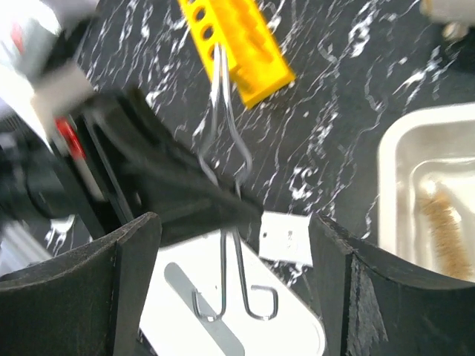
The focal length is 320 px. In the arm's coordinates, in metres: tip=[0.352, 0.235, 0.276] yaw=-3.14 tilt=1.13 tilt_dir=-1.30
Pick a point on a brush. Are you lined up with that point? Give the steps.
Brush: pixel (447, 222)
Going straight down, the gripper lands at: (350, 231)
Error right in the picture ≈ 0.097 m
Error up in the picture ≈ 0.006 m
Picture right, in the arm's axes = (cos(yaw), sin(yaw)) = (cos(-3.14), sin(-3.14)) = (-1.000, -0.002)
Picture up, in the arm's axes = (-sin(yaw), cos(yaw)) = (0.002, -1.000)
Move = error right × picture right + error up × picture up = 0.097 × (-1.000, -0.002) + 0.006 × (0.002, -1.000) = (-0.097, -0.006) m
Goal = tip + move = (0.352, 0.235) + (-0.097, -0.006) = (0.255, 0.229) m
Distance to move = √((-0.097)² + (-0.006)²) = 0.097 m
Lined up (within 0.02 m)? 0.097 ≥ 0.02, so no
